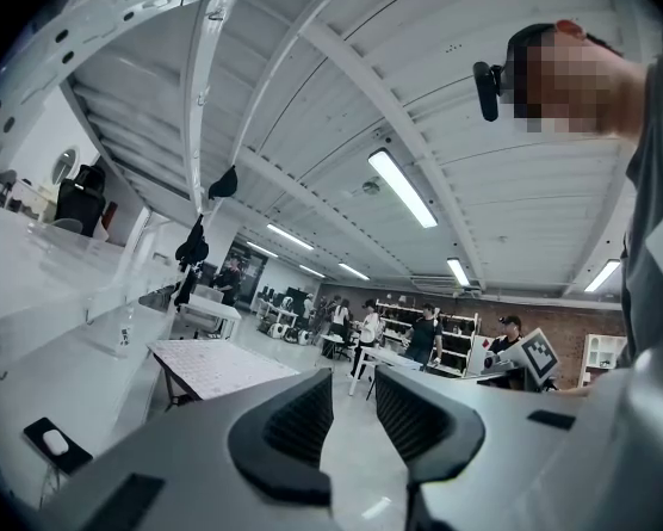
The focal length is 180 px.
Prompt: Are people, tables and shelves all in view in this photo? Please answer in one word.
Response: Yes

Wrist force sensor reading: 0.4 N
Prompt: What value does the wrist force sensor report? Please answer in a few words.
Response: 0.4 N

Prompt: The spot at (336, 374) is it farther from camera than the point at pixel (223, 368)?
Response: yes

Prompt: What distance is there between the point at pixel (223, 368) and the spot at (218, 333)?
Response: The segment joining the point at pixel (223, 368) and the spot at (218, 333) has a length of 205 centimetres.

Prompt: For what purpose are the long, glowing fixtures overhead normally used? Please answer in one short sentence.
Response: They are normally used to illuminate a room.

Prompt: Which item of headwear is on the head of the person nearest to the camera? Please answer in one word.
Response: Cap

